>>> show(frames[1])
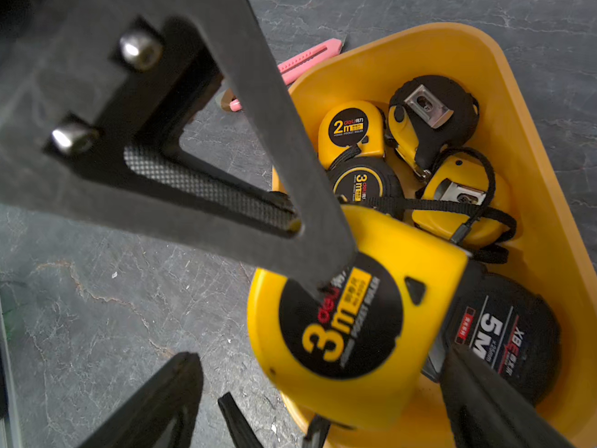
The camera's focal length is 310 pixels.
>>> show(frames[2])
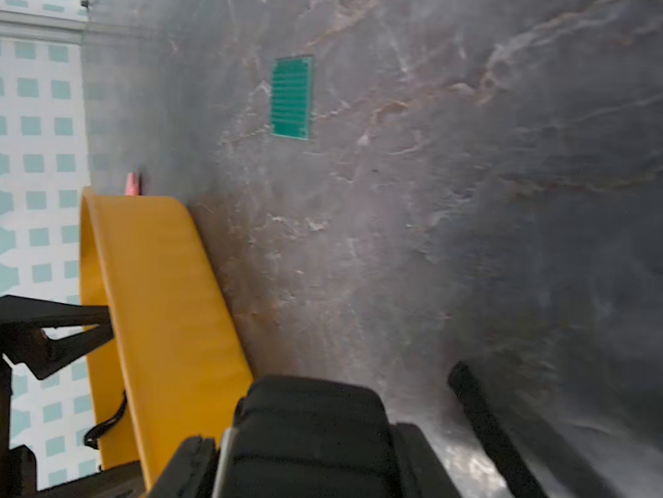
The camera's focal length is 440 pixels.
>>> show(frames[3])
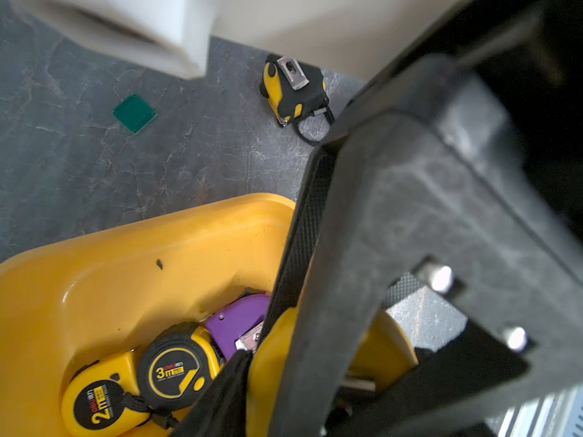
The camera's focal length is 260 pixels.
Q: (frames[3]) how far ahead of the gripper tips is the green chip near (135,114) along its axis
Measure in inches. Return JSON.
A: {"value_in": 8.3}
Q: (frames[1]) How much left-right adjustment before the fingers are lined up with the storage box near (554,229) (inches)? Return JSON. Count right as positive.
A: {"right_in": 4.6}
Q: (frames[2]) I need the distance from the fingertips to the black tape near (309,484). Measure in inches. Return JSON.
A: {"value_in": 1.0}
